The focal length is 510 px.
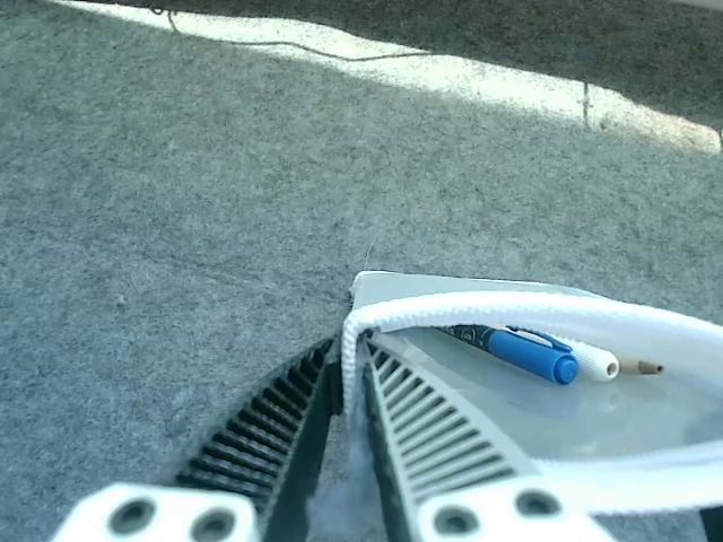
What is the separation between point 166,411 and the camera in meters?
0.292

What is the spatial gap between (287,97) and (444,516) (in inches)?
12.98

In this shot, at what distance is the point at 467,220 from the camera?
1.085ft

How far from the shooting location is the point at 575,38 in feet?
1.229

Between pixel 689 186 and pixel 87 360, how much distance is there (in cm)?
39.7

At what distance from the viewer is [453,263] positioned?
0.321m

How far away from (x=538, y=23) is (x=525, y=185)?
13.4 cm

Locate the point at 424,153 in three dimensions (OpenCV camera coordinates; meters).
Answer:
(0.042, -0.081, 0.345)

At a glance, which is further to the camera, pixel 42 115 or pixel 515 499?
pixel 42 115

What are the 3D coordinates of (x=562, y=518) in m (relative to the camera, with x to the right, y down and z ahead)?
(0.026, 0.033, 0.068)

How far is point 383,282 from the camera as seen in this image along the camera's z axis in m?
0.305

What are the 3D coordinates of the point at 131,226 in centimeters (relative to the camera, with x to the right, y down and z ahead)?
(-14.6, -3.0, 32.5)

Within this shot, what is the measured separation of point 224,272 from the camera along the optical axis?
317 millimetres

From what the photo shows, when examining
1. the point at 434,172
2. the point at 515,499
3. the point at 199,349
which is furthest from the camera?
the point at 434,172

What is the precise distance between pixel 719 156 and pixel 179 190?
0.365 m

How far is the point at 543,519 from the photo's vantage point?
68 millimetres

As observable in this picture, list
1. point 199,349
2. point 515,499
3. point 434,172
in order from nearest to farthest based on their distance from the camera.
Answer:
point 515,499 < point 199,349 < point 434,172

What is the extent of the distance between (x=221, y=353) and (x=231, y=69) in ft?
0.657

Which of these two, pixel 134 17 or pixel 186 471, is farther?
pixel 134 17

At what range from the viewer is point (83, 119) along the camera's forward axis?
0.346 meters

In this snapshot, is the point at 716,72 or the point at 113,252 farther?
the point at 716,72

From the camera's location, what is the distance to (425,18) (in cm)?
37.7

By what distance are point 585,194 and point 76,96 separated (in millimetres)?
351
